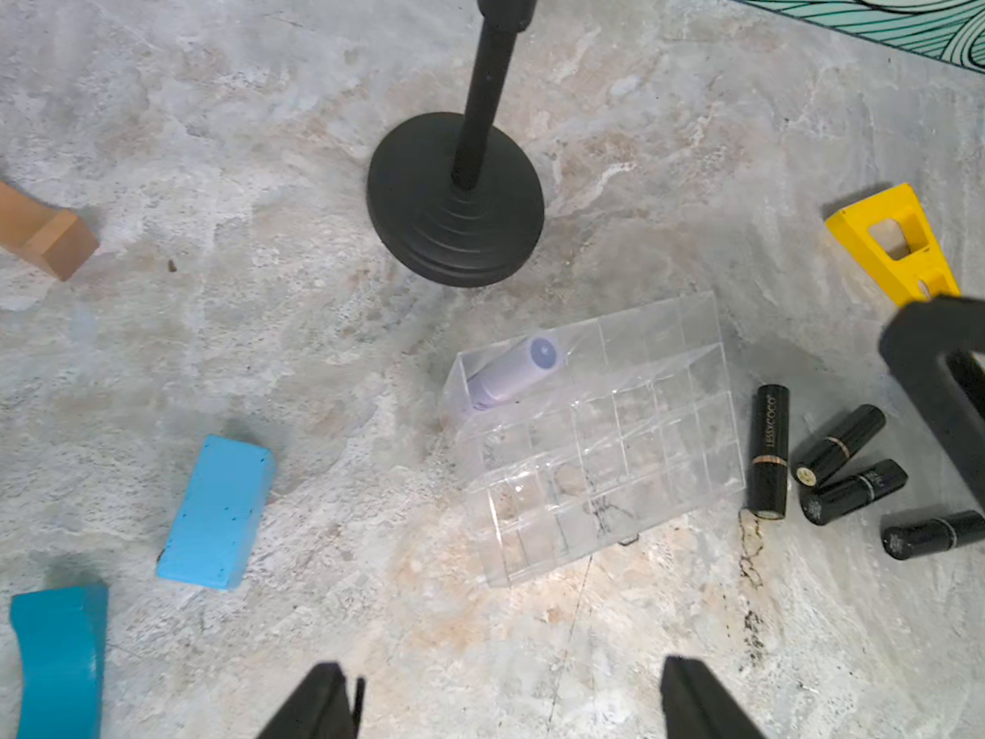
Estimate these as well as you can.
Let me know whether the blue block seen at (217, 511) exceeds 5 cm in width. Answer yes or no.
No.

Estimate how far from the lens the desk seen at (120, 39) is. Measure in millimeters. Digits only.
320

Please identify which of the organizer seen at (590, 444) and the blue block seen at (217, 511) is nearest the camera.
blue block

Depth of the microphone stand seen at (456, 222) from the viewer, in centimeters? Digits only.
32.3

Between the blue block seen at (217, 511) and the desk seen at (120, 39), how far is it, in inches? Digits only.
10.9

